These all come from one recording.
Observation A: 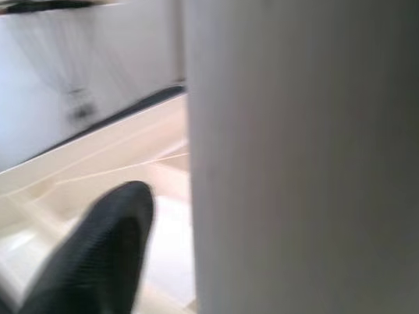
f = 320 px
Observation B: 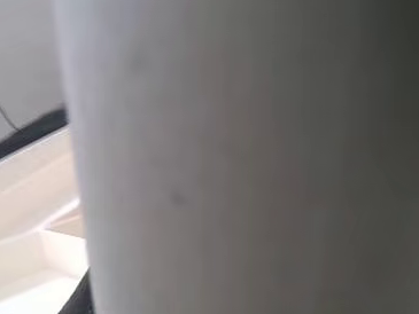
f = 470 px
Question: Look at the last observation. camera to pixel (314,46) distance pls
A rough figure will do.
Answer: 4 centimetres from the camera.

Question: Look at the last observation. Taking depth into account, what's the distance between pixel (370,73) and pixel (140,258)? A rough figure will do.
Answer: That's roughly 3 centimetres.

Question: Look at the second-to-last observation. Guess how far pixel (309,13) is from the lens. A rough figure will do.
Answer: Roughly 3 centimetres.

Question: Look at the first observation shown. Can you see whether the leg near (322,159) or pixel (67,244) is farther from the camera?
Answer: Pixel (67,244) lies farther out.

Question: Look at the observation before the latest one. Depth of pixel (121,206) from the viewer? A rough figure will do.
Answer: 7 centimetres or so.

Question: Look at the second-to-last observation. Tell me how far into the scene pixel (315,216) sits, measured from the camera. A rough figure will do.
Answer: Roughly 4 centimetres.

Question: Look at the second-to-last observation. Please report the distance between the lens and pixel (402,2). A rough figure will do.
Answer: Maybe 3 centimetres.

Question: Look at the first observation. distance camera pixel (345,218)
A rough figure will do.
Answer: 4 centimetres.

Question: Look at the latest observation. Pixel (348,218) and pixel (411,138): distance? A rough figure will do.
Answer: ~1 centimetre

